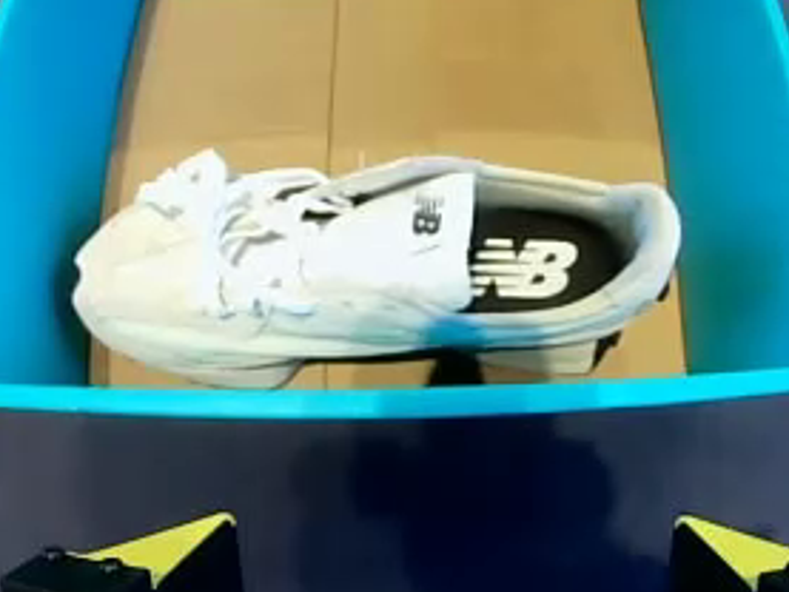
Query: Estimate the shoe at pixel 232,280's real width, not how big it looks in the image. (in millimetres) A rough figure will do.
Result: Looks like 76 mm.
